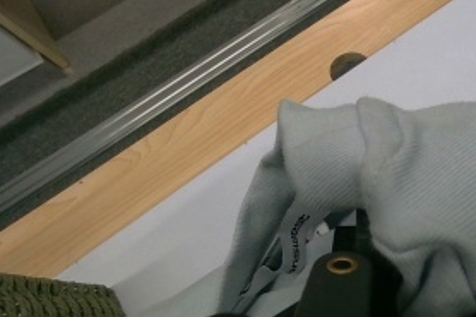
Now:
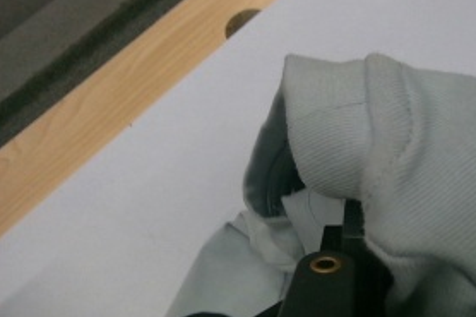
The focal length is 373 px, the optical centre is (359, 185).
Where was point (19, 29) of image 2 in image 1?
[116, 10]
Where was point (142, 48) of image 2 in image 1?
[258, 73]
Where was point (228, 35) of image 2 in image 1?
[334, 73]
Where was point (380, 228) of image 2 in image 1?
moved
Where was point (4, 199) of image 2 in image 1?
[134, 187]
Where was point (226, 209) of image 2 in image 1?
hidden
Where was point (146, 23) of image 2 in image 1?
[226, 18]
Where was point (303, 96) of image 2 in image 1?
moved
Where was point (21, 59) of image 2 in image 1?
[113, 36]
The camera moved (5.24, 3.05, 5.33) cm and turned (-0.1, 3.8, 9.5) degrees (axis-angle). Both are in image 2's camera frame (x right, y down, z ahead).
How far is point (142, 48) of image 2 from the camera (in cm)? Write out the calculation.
Match in image 1: (258, 73)
Lens distortion: small
Without the rotation = (258, 73) rotated by (0.1, -3.8, -9.5) degrees = (213, 91)
Disparity in x = 213 - 142 = 71 px
Pixels from centre = 213 - 359 = -146 px
Depth = (focal length × move right - pixels from centre × move ahead) / disparity = (373 × 5.24 - (-146) × 5.33) / 71 = (1954.52 - (-778.18)) / 71 = 2732.7 / 71 = 38.5 cm
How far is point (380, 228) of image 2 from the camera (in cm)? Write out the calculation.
Match in image 1: it moved, so can't triangulate
Depth ≈ 7.4 cm
